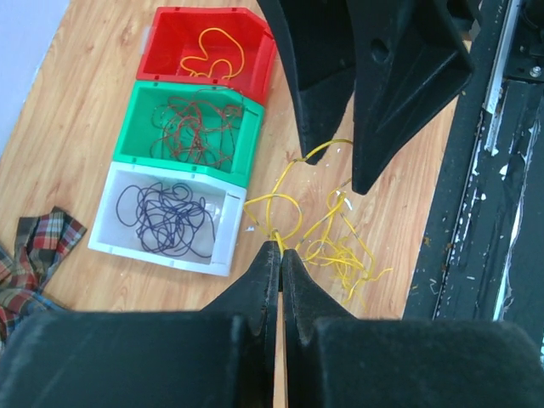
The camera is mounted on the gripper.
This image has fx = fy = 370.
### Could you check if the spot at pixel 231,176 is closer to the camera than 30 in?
yep

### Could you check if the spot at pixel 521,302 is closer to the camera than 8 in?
nope

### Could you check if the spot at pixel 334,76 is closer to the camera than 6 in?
nope

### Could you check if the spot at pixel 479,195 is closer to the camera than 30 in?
yep

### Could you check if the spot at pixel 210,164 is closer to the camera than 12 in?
nope

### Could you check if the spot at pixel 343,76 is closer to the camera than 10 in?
yep

